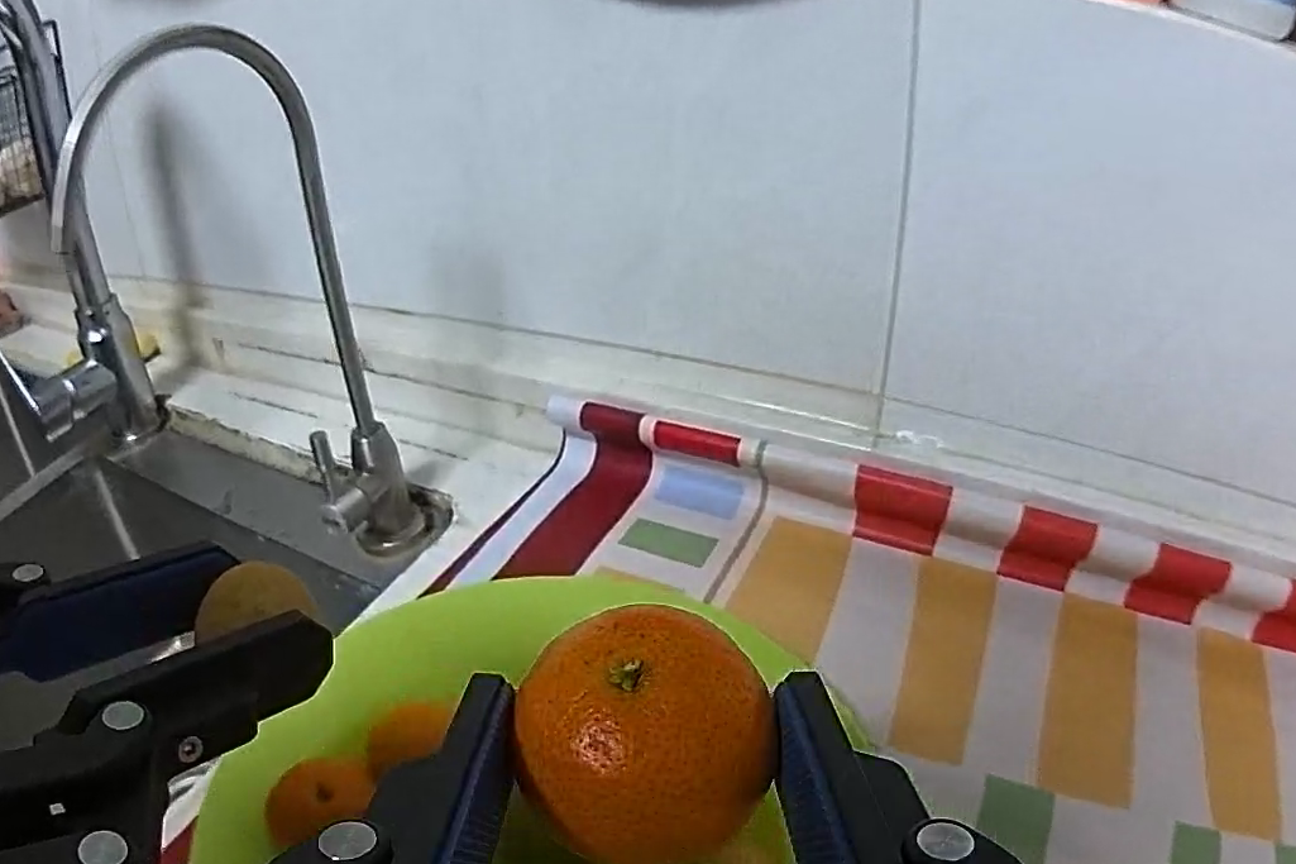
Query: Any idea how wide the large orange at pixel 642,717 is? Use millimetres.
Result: approximately 37 millimetres
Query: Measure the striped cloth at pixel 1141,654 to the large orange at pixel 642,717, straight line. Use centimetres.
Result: approximately 27.6 centimetres
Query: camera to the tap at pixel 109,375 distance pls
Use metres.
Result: approximately 0.446 metres
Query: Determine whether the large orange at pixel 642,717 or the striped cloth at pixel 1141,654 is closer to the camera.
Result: the large orange
